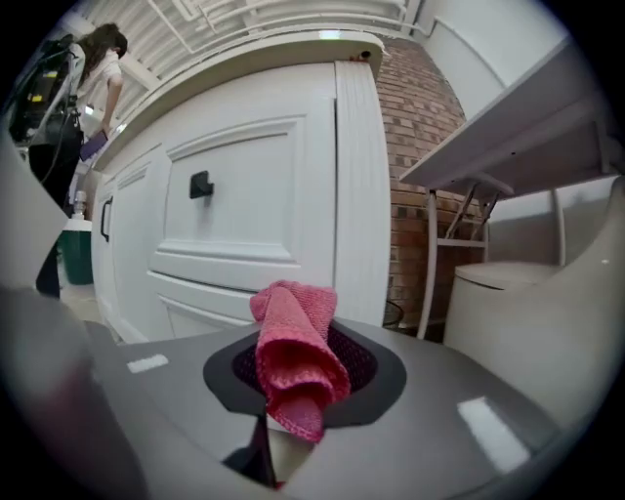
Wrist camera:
the point at [436, 252] vs the point at [253, 216], which is further away
Answer in a sentence.
=> Of the point at [436, 252] and the point at [253, 216], the more remote from the camera is the point at [436, 252].
i need the depth for the point at [193, 296]
(in mm) A rough figure will do. Answer in a sentence.
=> The range from the camera to the point at [193, 296] is 156 mm.
What is the distance between the point at [253, 216] and the point at [436, 252], measured point to point, in mm? A rough figure will do. Answer in a sentence.
=> The direct distance between the point at [253, 216] and the point at [436, 252] works out to 625 mm.
